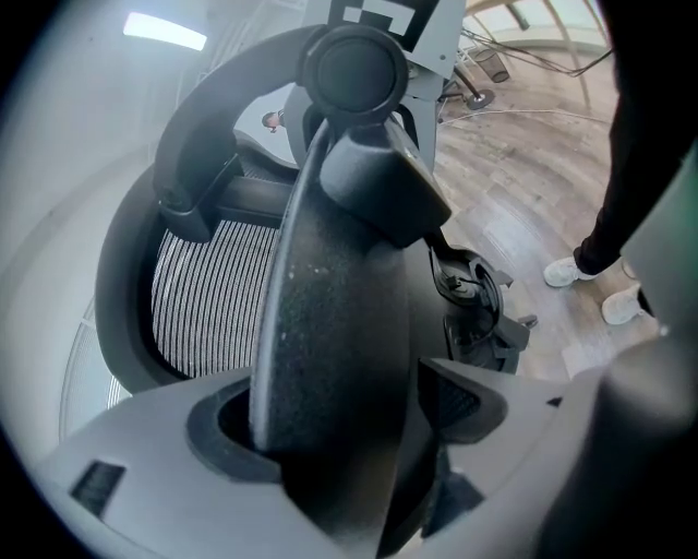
### i need the depth for the spot at pixel (423, 144)
Roughly is fine.
12cm

### How far is the spot at pixel (483, 177) from me, looking through this camera? Roughly is fine.
77cm

### What's the as-the-crow-flies distance from the spot at pixel (455, 168) to the spot at pixel (472, 199)? Roughly is fine.
35cm

### How far is the spot at pixel (467, 216) located from the spot at pixel (448, 143)? Roughly is fine.
79cm

### Estimate how far the spot at pixel (423, 144) lies from the spot at pixel (455, 146) in the physical scene. Roughly is fine.
150cm

### Let me know whether the spot at pixel (455, 146) is farther from the camera than 200cm.
no

### 70cm: is the spot at pixel (455, 168) farther than that from the camera?
yes

